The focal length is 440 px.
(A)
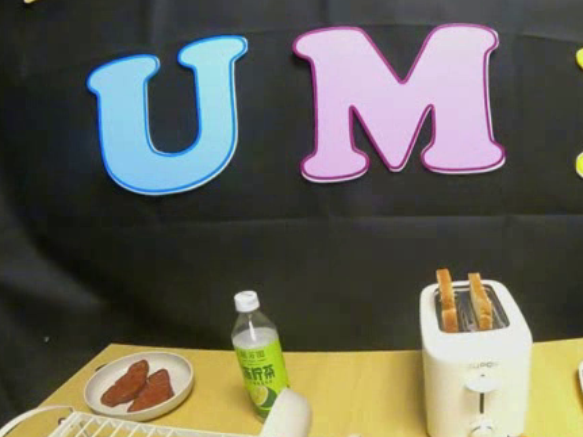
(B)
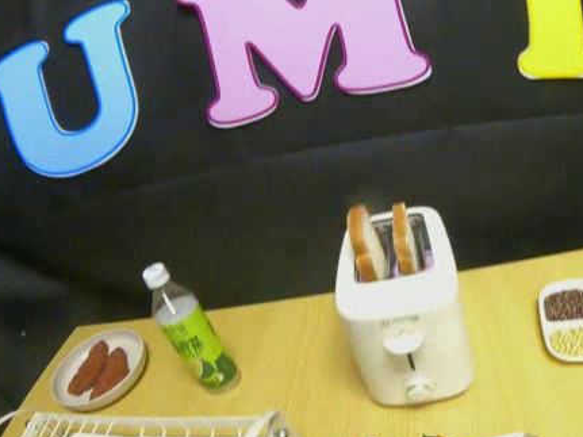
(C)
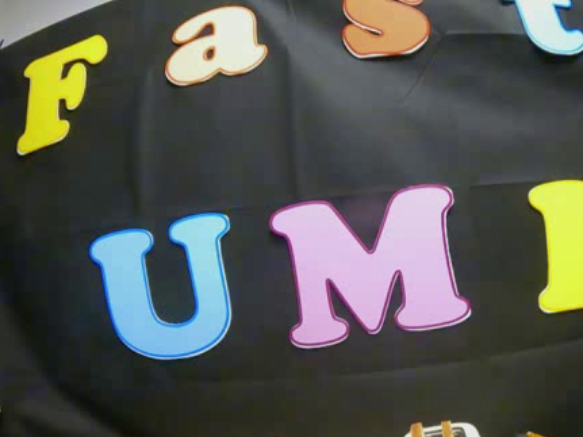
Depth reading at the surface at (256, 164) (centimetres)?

87.2

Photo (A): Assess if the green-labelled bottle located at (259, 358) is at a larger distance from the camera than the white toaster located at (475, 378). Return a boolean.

true

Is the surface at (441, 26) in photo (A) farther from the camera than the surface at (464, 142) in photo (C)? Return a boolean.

false

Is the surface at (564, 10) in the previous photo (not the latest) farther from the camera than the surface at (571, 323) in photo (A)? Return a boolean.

false

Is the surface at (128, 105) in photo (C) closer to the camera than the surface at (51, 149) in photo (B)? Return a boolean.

false

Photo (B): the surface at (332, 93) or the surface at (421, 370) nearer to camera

surface at (421, 370)

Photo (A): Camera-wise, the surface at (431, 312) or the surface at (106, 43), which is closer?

surface at (431, 312)

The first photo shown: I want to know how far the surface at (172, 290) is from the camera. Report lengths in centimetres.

84.6

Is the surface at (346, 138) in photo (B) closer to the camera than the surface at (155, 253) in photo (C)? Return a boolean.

true

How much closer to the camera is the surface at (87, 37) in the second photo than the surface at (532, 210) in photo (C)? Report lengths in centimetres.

16.1

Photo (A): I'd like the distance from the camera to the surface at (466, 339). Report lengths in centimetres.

42.9

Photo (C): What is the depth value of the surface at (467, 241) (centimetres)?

79.8

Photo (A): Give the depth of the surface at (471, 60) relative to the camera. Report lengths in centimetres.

67.7

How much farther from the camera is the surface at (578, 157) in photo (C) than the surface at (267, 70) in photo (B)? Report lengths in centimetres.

14.8

